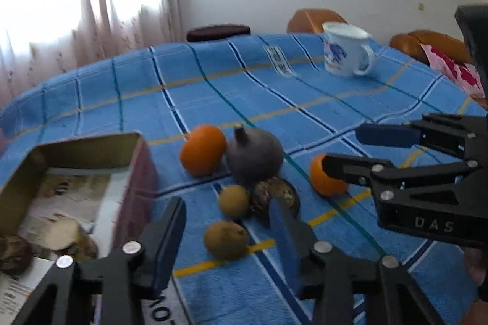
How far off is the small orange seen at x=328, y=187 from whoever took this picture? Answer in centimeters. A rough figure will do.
17 cm.
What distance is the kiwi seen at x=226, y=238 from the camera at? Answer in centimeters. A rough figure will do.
14 cm.
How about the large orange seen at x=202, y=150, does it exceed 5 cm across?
No.
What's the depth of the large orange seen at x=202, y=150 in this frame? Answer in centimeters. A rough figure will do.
20 cm.
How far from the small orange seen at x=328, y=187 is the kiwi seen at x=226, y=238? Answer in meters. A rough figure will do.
0.09 m.
